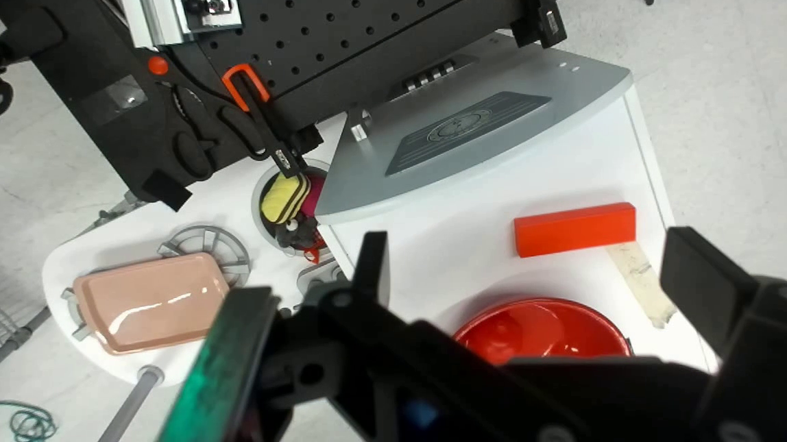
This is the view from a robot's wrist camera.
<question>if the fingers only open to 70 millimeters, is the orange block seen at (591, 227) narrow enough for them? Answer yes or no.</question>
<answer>Yes.</answer>
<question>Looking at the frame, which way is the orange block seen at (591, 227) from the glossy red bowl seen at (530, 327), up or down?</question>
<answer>Up.</answer>
